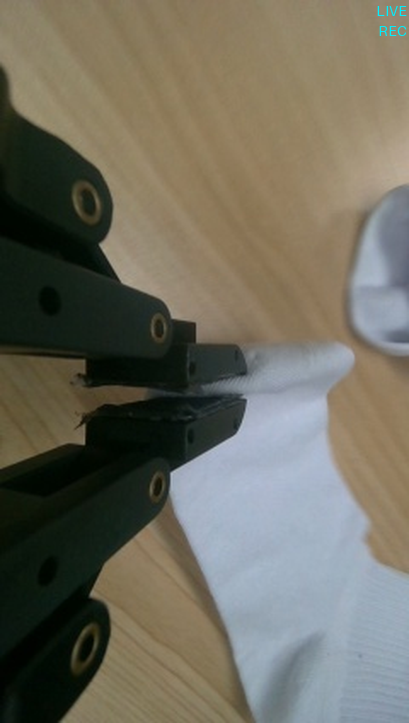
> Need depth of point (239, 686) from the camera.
roughly 16.8 cm
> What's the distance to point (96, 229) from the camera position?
roughly 6.1 cm
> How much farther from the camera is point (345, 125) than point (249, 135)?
roughly 2.5 cm
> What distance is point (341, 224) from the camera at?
roughly 18.7 cm
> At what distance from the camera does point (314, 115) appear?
roughly 17.7 cm
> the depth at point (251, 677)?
roughly 16.2 cm
